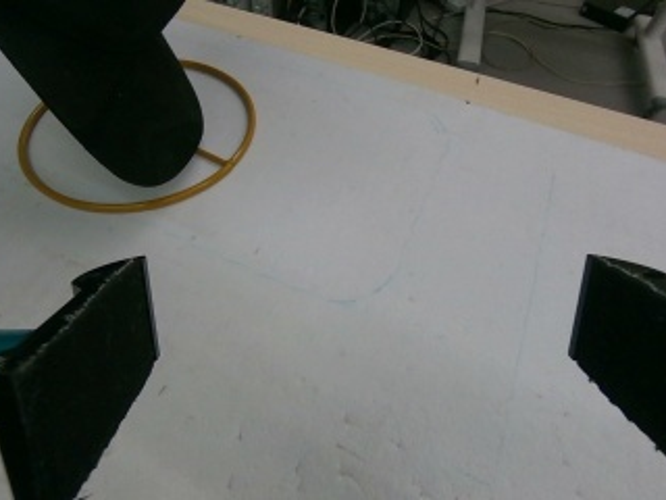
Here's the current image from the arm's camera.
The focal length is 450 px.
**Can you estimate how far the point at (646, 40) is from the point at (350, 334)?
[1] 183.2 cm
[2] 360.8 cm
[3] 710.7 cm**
[1] 183.2 cm

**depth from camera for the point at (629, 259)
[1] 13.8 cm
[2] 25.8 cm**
[2] 25.8 cm

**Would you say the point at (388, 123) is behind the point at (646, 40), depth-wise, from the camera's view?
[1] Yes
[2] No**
[2] No

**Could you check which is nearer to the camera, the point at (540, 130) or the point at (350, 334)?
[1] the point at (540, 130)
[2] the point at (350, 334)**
[2] the point at (350, 334)

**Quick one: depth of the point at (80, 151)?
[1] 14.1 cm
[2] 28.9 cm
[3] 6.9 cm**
[2] 28.9 cm

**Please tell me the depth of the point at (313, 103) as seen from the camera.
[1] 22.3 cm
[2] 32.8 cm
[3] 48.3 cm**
[2] 32.8 cm

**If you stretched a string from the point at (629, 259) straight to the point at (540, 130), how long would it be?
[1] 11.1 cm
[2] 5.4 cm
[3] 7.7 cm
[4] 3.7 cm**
[1] 11.1 cm

